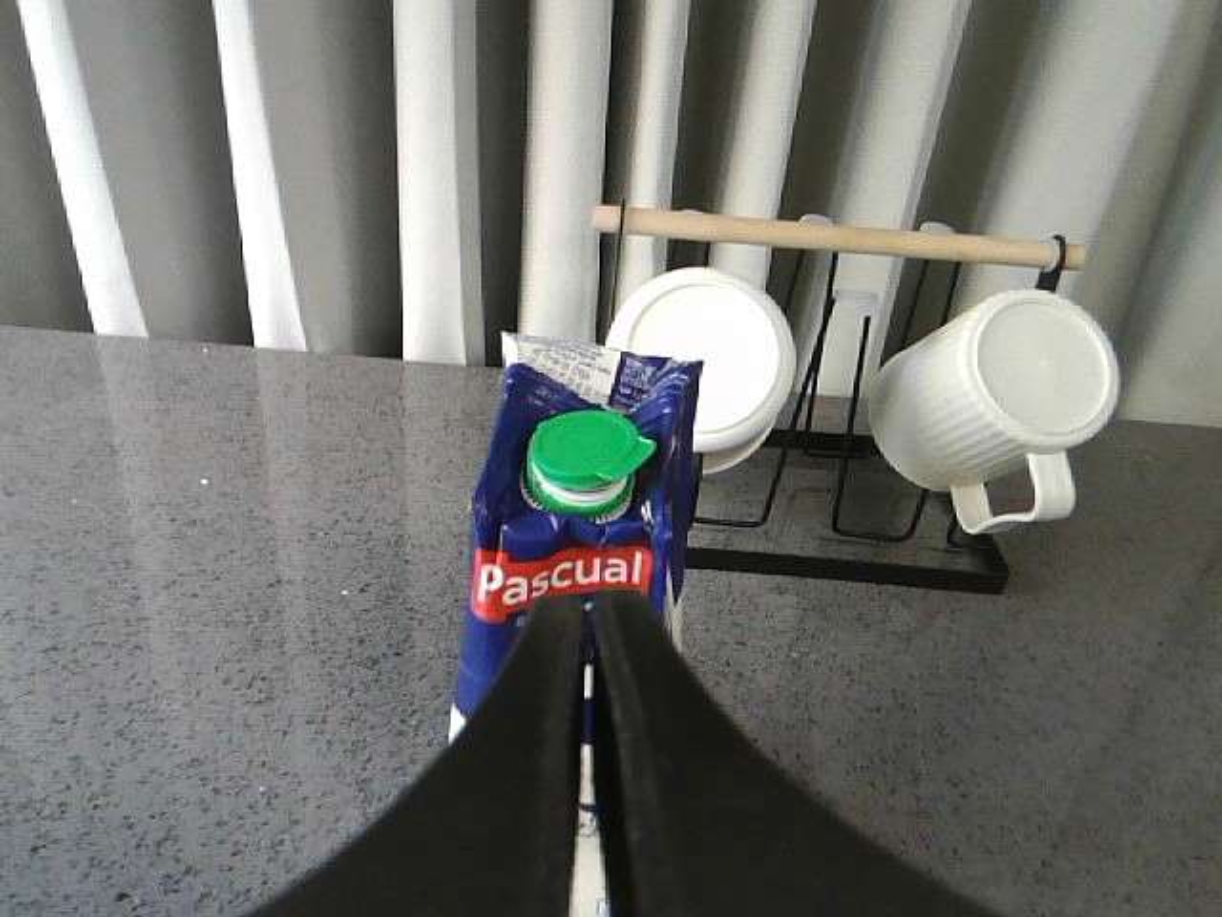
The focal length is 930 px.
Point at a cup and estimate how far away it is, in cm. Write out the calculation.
Position in the image: (1012, 383)
Endpoints: (911, 478), (1113, 352)
Size in pixels = √((1113 − 911)² + (478 − 352)²) = 238 px
Physical size ≈ 11.4 cm
Depth = focal length × physical size ÷ size in pixels = 930 × 11.4 ÷ 238 = 44.5 cm
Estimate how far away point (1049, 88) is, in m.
0.564
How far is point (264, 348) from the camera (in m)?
0.683
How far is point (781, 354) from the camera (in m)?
0.419
